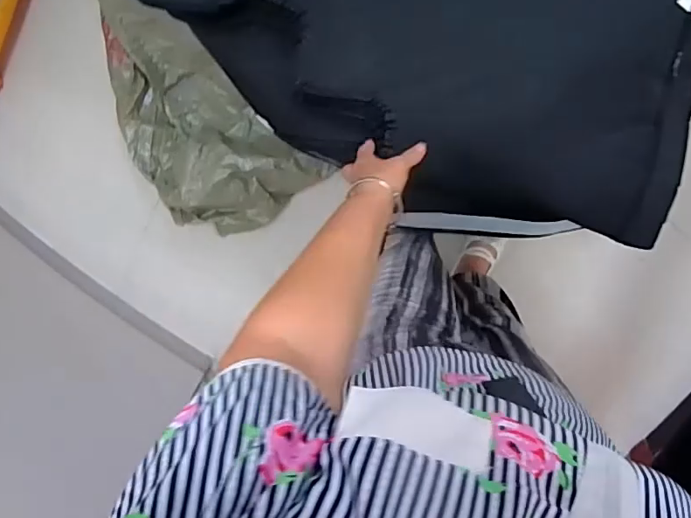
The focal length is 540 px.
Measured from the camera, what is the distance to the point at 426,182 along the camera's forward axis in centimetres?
65.6

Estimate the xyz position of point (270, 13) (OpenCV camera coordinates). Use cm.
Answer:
(-10.8, -32.4, 66.0)

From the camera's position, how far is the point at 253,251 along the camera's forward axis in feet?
4.233

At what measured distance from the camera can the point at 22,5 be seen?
113.6 centimetres

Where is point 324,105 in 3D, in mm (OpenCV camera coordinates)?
(-32, -206, 706)

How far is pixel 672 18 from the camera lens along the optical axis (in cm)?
56.2

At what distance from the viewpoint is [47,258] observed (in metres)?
1.449

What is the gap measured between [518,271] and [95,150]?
112.2 cm

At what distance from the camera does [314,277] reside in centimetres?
43.2

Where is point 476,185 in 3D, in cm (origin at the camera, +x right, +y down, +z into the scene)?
(16.0, -9.1, 64.4)

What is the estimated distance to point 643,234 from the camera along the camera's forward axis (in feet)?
2.387

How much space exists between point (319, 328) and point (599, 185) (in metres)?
0.456

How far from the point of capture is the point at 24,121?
1311 mm

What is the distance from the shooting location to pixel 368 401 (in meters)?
0.278

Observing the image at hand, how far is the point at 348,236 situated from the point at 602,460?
294mm

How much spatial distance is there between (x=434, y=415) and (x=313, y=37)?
1.737ft
